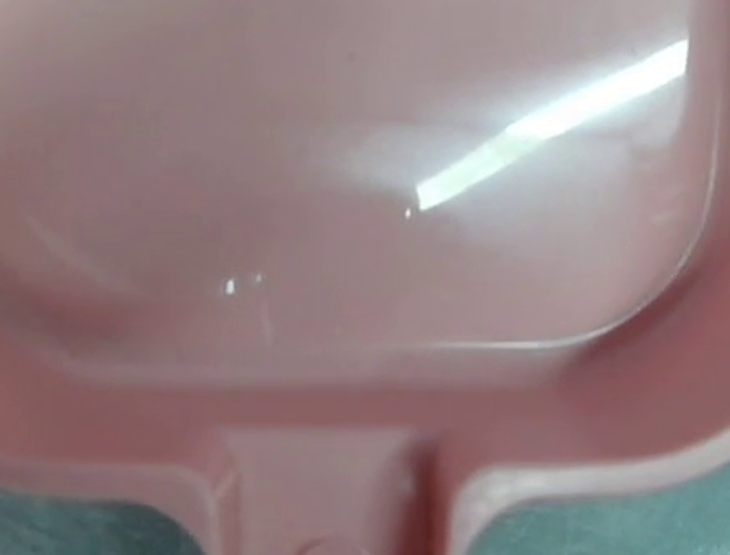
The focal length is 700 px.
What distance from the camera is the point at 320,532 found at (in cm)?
6.2

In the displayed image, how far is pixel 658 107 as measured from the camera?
3.54 inches

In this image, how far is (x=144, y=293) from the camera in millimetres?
92

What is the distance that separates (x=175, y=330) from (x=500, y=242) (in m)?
0.05

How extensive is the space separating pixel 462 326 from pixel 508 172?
2.2cm

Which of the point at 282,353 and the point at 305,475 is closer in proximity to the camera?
the point at 305,475

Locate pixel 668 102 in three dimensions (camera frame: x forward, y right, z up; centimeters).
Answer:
(9.0, 4.3, 2.5)

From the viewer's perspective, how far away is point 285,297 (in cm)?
9.3

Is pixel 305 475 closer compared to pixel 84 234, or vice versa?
pixel 305 475

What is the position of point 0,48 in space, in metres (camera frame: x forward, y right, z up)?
(0.085, -0.052, 0.033)

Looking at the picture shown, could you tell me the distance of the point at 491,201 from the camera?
0.09 m

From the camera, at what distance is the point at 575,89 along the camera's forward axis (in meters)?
0.09

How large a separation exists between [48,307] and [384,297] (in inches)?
1.86

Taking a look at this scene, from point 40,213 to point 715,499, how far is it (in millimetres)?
202

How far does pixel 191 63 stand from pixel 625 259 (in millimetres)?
66

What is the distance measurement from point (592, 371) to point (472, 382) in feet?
0.06

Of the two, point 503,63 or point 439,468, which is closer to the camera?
point 439,468

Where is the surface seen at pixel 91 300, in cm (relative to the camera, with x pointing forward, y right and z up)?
(9.2, -3.8, -0.3)

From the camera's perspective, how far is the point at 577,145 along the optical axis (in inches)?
3.55

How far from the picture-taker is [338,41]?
0.293ft

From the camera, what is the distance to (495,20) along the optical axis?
87 millimetres
